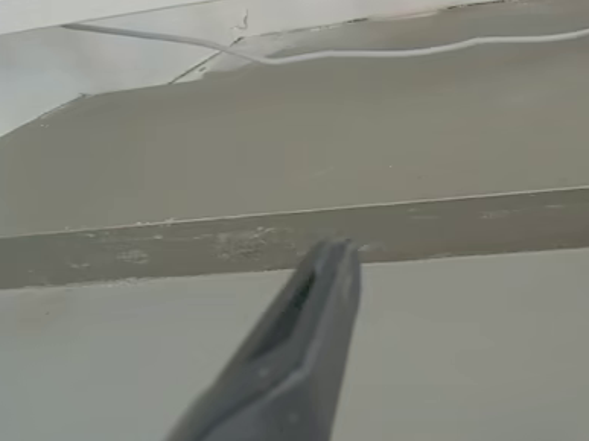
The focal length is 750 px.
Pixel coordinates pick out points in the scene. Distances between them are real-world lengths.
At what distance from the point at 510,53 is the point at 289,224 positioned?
0.294 meters

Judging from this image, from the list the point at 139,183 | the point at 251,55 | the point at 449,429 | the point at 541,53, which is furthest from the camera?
the point at 251,55

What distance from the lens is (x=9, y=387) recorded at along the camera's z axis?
0.792 m

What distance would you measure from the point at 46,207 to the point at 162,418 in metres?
0.289

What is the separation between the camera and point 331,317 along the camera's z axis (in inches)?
3.71

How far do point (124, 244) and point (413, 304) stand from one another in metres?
0.303

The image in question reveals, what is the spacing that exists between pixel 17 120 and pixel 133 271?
12.26 inches

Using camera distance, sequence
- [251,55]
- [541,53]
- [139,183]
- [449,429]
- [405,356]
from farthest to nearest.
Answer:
[251,55] > [139,183] > [541,53] > [405,356] > [449,429]

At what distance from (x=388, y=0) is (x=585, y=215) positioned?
44.2cm

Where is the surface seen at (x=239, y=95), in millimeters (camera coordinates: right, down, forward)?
(-60, -144, 891)

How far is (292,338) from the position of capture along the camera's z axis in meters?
0.092

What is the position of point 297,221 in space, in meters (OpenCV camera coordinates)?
(0.004, 0.001, 0.704)

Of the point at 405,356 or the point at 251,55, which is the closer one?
the point at 405,356

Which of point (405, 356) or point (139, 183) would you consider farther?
point (139, 183)

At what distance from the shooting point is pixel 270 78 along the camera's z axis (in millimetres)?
898

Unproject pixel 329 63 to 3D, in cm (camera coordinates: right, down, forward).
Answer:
(4.0, -18.2, 87.3)

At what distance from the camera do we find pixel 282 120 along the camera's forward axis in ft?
2.690

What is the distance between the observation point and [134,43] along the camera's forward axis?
3.227ft

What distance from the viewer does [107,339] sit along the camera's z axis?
78.7cm

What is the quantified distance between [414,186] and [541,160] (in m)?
0.115

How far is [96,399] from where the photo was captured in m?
0.734

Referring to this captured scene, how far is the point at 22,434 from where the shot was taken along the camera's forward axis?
2.428 ft
